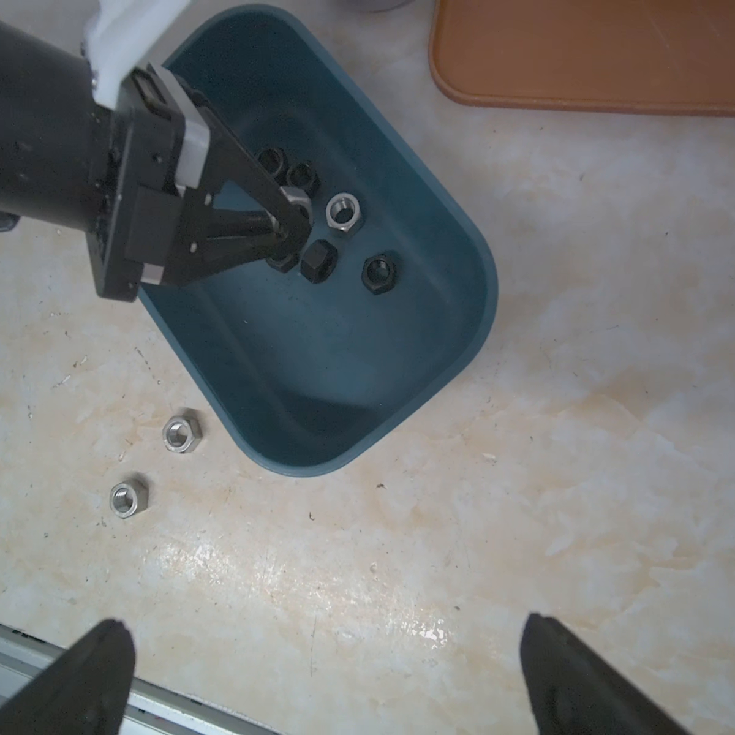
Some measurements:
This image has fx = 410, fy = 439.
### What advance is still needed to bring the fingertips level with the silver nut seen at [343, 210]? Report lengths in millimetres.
239

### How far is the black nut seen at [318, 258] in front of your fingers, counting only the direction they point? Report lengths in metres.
0.214

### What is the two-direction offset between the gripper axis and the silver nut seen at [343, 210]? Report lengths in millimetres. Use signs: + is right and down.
(7, -66)

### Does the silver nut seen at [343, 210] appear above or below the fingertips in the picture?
above

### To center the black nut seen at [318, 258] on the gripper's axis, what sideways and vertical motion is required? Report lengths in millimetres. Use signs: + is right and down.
(-9, -40)

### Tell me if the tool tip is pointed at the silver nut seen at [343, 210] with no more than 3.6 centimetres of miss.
no

